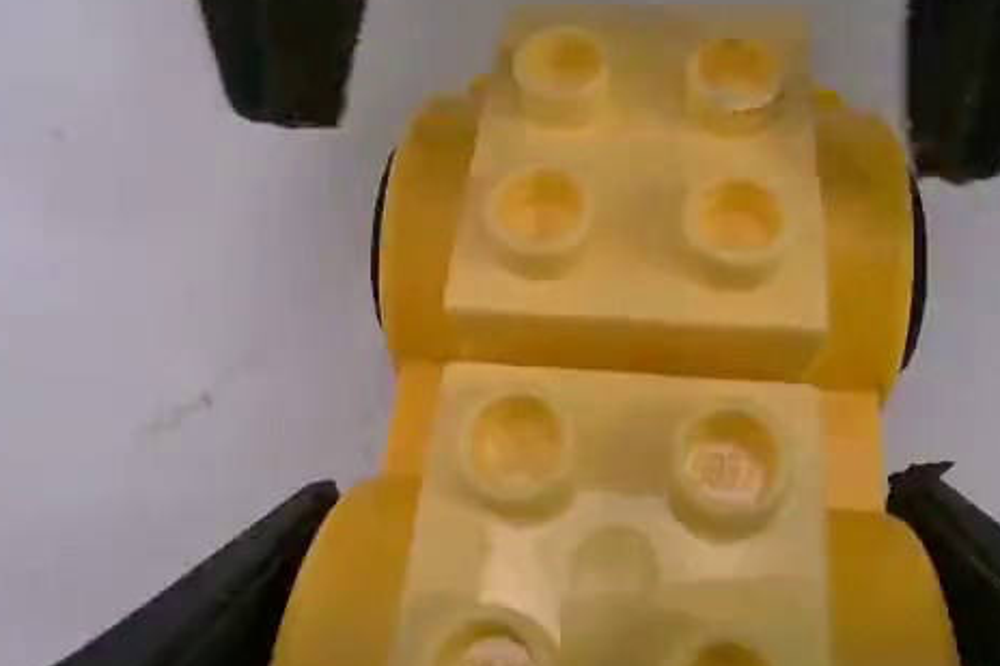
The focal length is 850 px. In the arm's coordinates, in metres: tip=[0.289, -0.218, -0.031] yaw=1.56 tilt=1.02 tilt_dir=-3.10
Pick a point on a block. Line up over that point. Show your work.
Block: pixel (617, 557)
Going straight down, the gripper lands at: (617, 524)
Offset right in the image ≈ 0.003 m
Offset up in the image ≈ -0.009 m
Image right, in the arm's axes = (cos(yaw), sin(yaw)) = (cos(1.56), sin(1.56)) = (0.011, 1.000)
Image up, in the arm's axes = (-sin(yaw), cos(yaw)) = (-1.000, 0.011)
Move = offset right × image right + offset up × image up = 0.003 × (0.011, 1.000) + (-0.009) × (-1.000, 0.011) = (0.009, 0.003) m
Target = tip + move = (0.289, -0.218) + (0.009, 0.003) = (0.298, -0.215) m
Distance to move = √(0.009² + 0.003²) = 0.009 m
Lined up already (within 0.02 m)? 0.009 < 0.02, so yes
